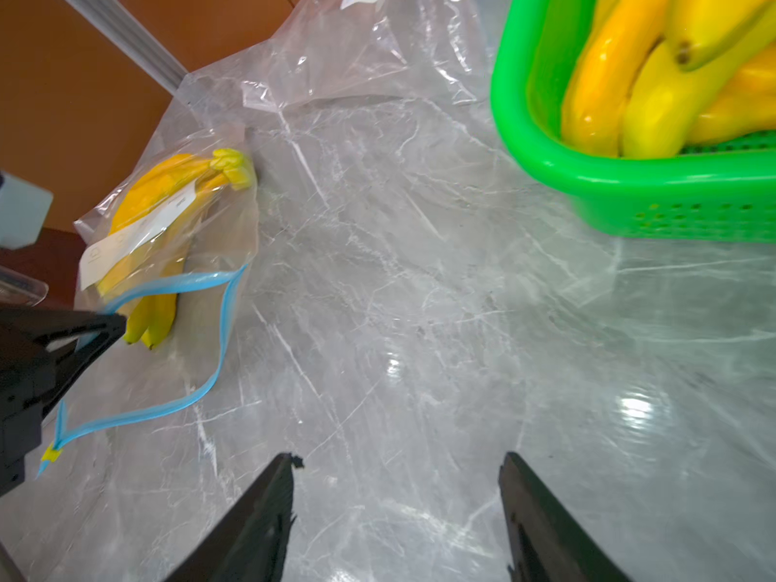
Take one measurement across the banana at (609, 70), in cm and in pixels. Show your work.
Actual size ≈ 3.0 cm
Edge pixels: (578, 59), (633, 79)
Apparent size = √((633 - 578)² + (79 - 59)²) = 59 px
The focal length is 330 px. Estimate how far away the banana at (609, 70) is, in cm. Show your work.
Distance from the camera = focal length · actual size / apparent size = 330 · 3.0 / 59 = 16.8 cm
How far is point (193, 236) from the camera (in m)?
0.370
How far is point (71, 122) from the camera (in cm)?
54.5
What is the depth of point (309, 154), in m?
0.371
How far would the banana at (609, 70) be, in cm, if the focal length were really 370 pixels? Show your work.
Distance from the camera = focal length · actual size / apparent size = 370 · 3.0 / 59 = 18.8 cm
